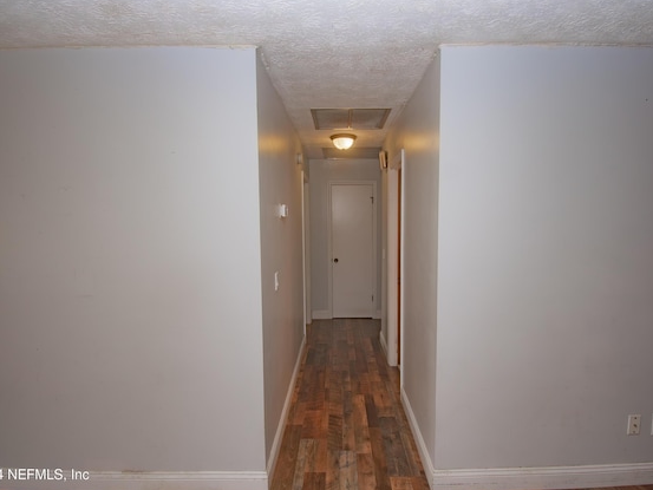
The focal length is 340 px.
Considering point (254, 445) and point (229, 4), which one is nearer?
point (229, 4)

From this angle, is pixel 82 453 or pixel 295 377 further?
pixel 295 377

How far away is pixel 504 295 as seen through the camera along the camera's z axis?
172cm

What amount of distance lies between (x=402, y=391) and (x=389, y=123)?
235cm

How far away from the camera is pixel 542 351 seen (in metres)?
1.74

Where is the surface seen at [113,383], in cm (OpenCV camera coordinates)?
(-112, 73, 183)

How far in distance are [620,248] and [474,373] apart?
3.30 feet

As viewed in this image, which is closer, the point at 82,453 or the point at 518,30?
the point at 518,30

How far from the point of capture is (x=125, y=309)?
1.81 m

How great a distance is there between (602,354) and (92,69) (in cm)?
303

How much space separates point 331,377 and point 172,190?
7.36 feet

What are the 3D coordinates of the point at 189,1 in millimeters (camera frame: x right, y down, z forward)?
(-546, -975, 1376)

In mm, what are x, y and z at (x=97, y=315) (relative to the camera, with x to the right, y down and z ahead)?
(-1200, 373, 1821)

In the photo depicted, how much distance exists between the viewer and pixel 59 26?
1562mm

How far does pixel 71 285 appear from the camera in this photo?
1.82 meters

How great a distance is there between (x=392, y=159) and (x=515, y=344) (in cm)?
204

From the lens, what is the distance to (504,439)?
178 cm

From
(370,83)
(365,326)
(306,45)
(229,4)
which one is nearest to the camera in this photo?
(229,4)

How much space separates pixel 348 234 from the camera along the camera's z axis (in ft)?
16.6

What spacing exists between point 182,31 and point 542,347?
7.79 ft

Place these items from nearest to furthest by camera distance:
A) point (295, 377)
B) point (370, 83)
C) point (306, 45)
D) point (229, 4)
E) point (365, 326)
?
point (229, 4) → point (306, 45) → point (370, 83) → point (295, 377) → point (365, 326)

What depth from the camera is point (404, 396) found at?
266 centimetres

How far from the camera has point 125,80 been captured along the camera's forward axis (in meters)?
1.73
